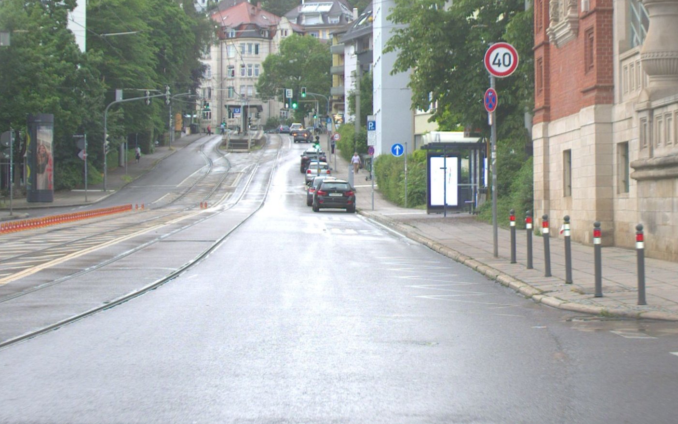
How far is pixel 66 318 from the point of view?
636 inches

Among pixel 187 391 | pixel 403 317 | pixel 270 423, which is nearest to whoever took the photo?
pixel 270 423

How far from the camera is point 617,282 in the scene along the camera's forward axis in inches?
822

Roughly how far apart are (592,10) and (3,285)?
16.6 meters

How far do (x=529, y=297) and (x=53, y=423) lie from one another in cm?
1160

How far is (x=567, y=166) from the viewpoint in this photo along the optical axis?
37.0 m

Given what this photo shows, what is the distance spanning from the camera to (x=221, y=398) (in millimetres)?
10288

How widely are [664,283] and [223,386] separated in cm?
1048

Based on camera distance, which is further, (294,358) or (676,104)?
(676,104)

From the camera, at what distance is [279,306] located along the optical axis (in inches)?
687

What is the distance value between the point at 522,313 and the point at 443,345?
435 cm

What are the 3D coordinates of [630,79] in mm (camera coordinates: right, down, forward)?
(5443, -2469, 30903)

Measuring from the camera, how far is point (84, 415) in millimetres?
9710

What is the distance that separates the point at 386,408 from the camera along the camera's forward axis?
32.1 ft

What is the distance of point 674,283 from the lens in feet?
66.5

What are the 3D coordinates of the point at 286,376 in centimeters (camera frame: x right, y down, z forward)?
(-36, 109, 1112)

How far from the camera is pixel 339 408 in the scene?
32.5 feet

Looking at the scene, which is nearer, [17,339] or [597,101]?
[17,339]

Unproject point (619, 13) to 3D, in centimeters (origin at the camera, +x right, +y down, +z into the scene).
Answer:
(527, -370, 3099)

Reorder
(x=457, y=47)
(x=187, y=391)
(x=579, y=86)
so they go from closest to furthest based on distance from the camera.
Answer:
1. (x=187, y=391)
2. (x=579, y=86)
3. (x=457, y=47)

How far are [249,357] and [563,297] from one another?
7.71 metres

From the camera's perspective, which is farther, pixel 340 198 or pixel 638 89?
pixel 340 198

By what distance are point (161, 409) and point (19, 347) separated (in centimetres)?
391
